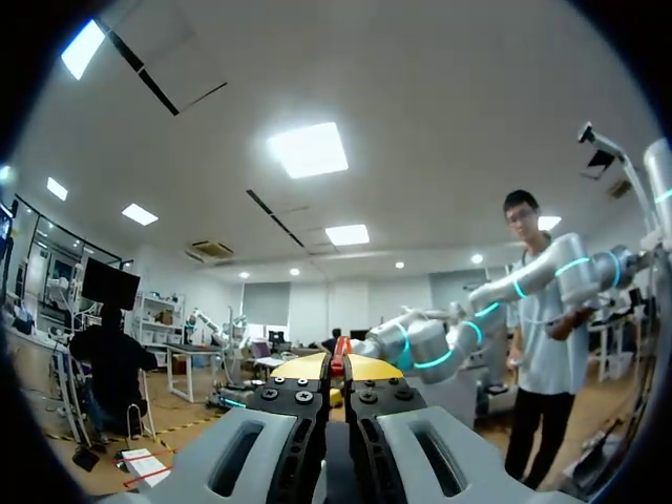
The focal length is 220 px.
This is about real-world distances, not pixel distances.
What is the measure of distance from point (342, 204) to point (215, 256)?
10.249ft

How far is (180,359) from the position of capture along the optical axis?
10.759 feet

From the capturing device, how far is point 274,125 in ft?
4.992

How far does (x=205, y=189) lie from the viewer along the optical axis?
2.185m

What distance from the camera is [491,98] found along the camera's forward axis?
1104 mm

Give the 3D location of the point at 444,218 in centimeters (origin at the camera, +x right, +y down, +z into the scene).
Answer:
(154.2, -61.1, 302.5)

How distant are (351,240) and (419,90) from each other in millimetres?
2626

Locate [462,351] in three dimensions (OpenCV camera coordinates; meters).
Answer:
(0.326, 0.245, 0.498)

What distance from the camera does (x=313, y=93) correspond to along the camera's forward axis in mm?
1273

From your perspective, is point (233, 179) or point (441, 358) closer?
point (441, 358)

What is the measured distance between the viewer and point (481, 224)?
3.129 m

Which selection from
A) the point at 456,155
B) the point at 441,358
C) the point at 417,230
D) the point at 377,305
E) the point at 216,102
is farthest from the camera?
the point at 377,305

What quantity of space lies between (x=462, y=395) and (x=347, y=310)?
12.715 ft

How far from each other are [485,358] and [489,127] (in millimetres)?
2364

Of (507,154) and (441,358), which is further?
(507,154)

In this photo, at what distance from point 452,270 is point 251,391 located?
494.2cm

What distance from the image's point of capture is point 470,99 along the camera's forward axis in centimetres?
118.0

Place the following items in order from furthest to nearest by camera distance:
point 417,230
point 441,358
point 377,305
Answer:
point 377,305
point 417,230
point 441,358

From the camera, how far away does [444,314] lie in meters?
1.884

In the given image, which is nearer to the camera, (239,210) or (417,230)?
(239,210)

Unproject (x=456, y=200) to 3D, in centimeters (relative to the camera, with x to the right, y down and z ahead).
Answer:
(150.9, -78.6, 256.8)

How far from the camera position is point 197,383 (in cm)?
287.6

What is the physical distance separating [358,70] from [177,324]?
206.05 inches
